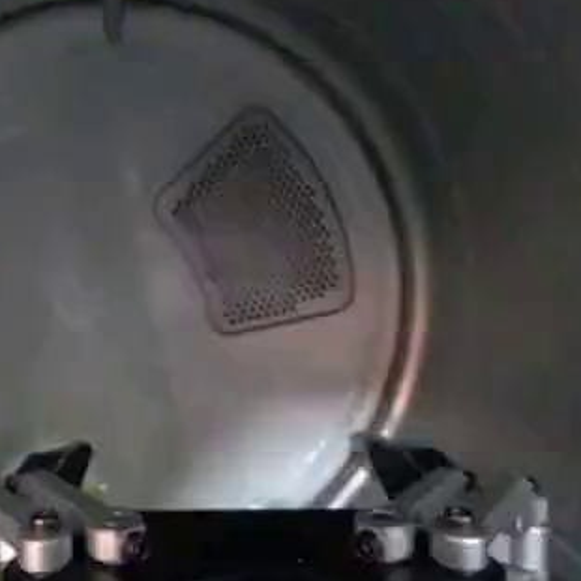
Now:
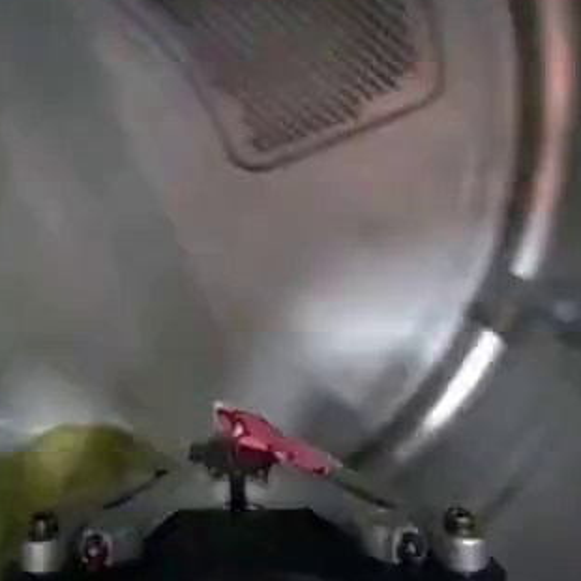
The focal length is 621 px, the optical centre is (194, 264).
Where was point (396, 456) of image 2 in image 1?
hidden
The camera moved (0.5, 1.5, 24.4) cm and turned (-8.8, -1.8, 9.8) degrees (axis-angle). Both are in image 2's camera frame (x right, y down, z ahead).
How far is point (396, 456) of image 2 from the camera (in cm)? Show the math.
In image 1: hidden, so can't triangulate
Depth by eye: about 39.2 cm
